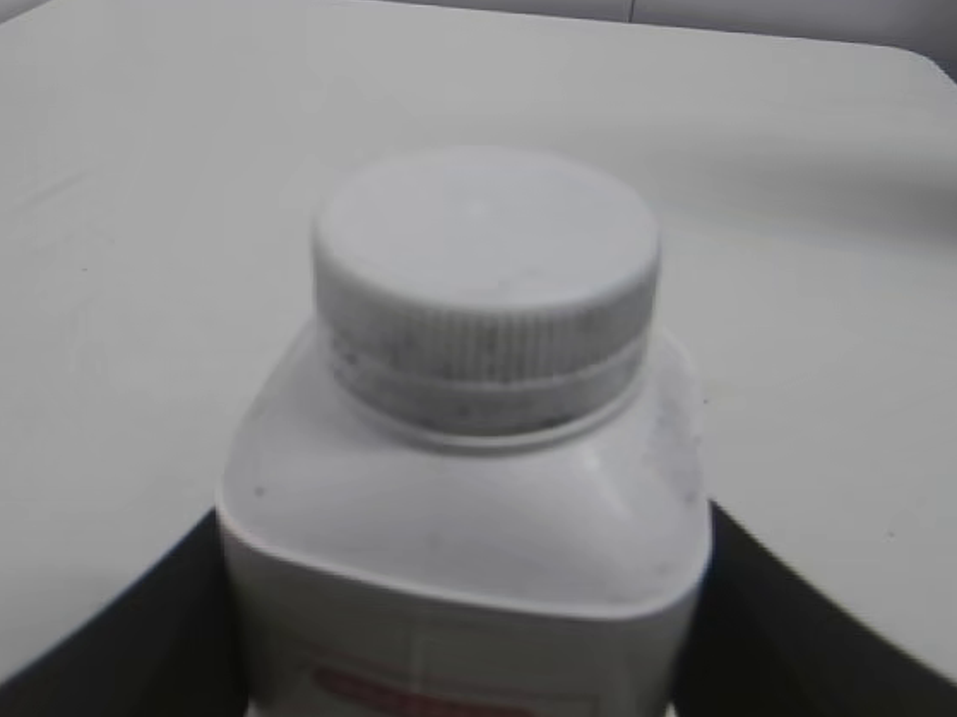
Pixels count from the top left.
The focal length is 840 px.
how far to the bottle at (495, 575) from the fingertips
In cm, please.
3.5
